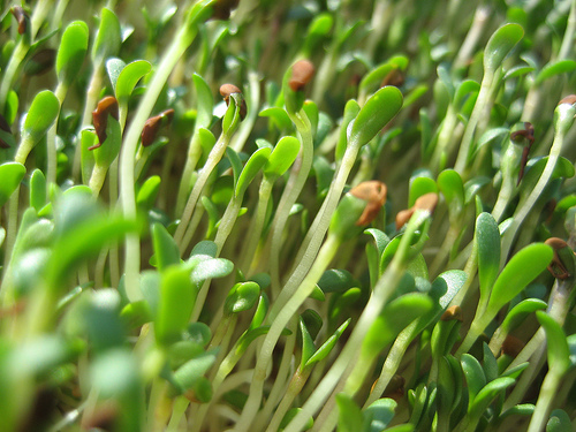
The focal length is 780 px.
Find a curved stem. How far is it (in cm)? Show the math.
Pixel: (131, 152)
Endpoints: (129, 297), (182, 25)
Size in pixels = sqrt((182 - 129)^2 + (297 - 25)^2) = 277 px
Physical size: about 1.5 cm
Depth = focal length * physical size / size in pixels = 780 * 1.5 / 277 = 4.2 cm
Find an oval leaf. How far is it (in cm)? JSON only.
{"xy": [518, 274], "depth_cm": 4.0}
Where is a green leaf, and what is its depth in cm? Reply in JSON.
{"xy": [487, 251], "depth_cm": 4.1}
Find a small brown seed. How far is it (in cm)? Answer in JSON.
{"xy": [103, 118], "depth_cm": 4.2}
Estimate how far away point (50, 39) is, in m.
0.055
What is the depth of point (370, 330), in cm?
3.6
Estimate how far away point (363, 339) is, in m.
0.037
